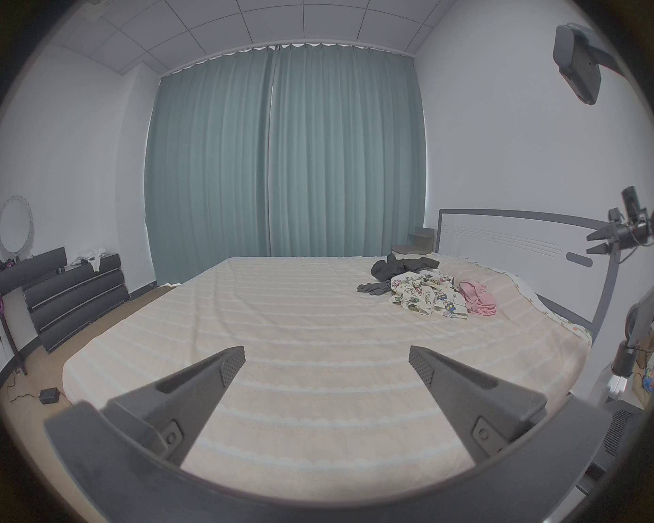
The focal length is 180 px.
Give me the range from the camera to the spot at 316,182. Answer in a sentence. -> The spot at 316,182 appears at a camera distance of 164 cm.
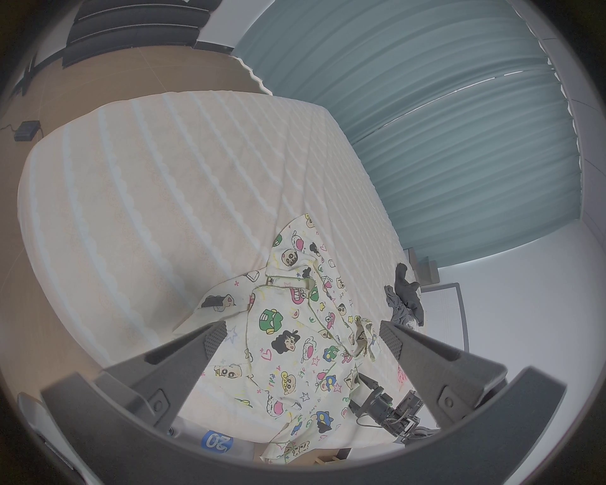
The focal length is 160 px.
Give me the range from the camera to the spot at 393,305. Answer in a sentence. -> The spot at 393,305 appears at a camera distance of 76 cm.
